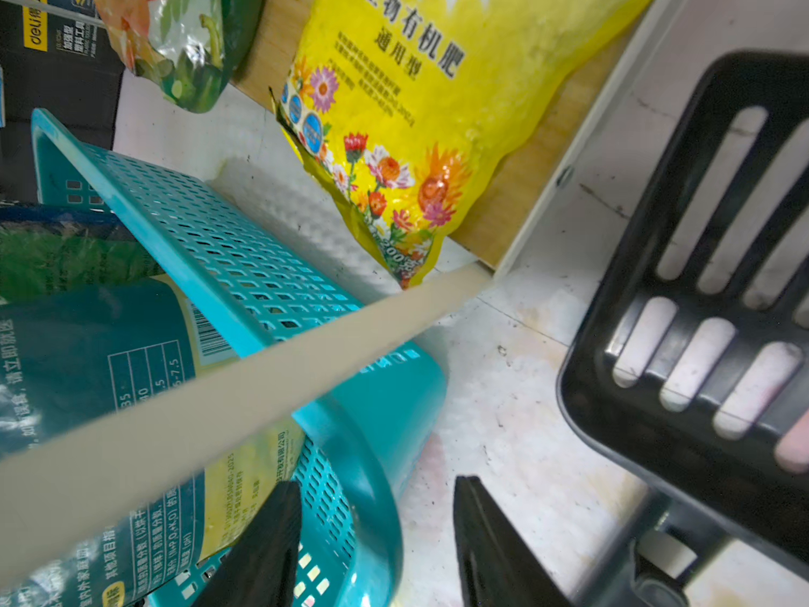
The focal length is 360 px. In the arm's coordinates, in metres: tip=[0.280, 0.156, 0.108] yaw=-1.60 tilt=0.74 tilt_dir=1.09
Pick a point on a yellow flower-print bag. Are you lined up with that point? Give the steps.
Yellow flower-print bag: pixel (419, 117)
Where the gripper would land if lowered straight down: (375, 498)
Gap right in the image ≈ -0.013 m (measured parallel to the ground, though from here the point appears right of the landing spot)
Gap up in the image ≈ 0.099 m
Image right, in the arm's axes = (cos(yaw), sin(yaw)) = (cos(-1.60), sin(-1.60)) = (-0.029, -1.000)
Image up, in the arm's axes = (-sin(yaw), cos(yaw)) = (1.000, -0.029)
Move = gap right * image right + gap up * image up = -0.013 * (-0.029, -1.000) + 0.099 * (1.000, -0.029) = (0.099, 0.010) m
Goal = tip + move = (0.280, 0.156) + (0.099, 0.010) = (0.379, 0.166) m
Distance to move = sqrt(0.099^2 + 0.010^2) = 0.100 m
Lined up (within 0.02 m)? 0.100 >= 0.02, so no
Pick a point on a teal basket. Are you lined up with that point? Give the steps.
Teal basket: pixel (220, 244)
Where the gripper would land if lowered straight down: (375, 498)
Gap right in the image ≈ -0.143 m
Gap up in the image ≈ 0.057 m
Image right, in the arm's axes = (cos(yaw), sin(yaw)) = (cos(-1.60), sin(-1.60)) = (-0.029, -1.000)
Image up, in the arm's axes = (-sin(yaw), cos(yaw)) = (1.000, -0.029)
Move = gap right * image right + gap up * image up = -0.143 * (-0.029, -1.000) + 0.057 * (1.000, -0.029) = (0.061, 0.141) m
Goal = tip + move = (0.280, 0.156) + (0.061, 0.141) = (0.341, 0.297) m
Distance to move = sqrt(0.061^2 + 0.141^2) = 0.154 m
Lined up (within 0.02 m)? 0.154 >= 0.02, so no
